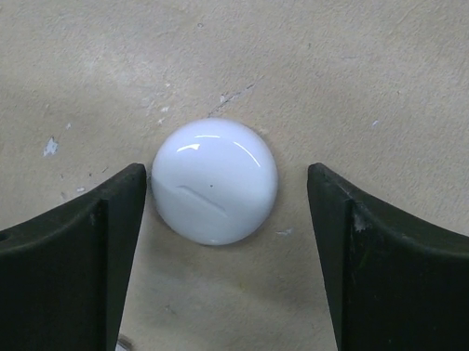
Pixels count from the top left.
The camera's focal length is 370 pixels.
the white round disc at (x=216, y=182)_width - 5.0 centimeters
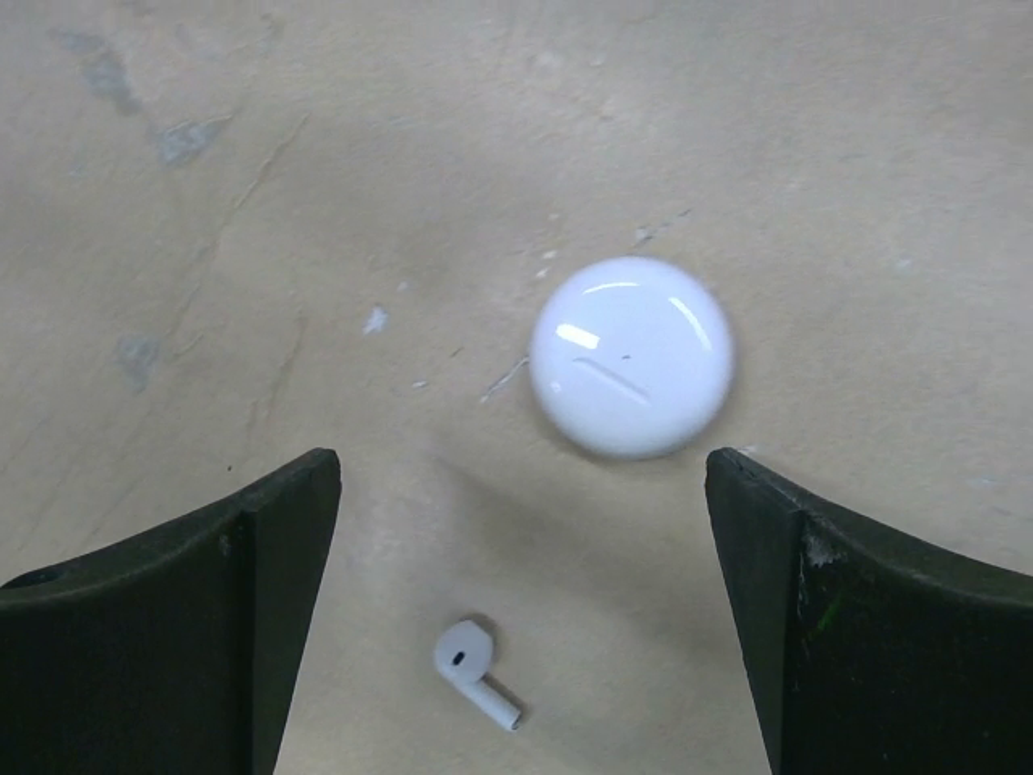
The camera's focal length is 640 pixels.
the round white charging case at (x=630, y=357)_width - 4.9 centimeters
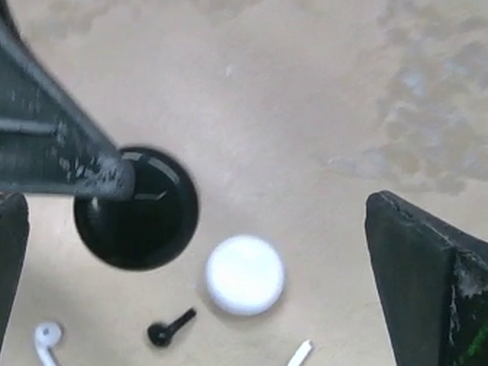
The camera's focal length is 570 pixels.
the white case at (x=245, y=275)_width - 4.9 centimeters
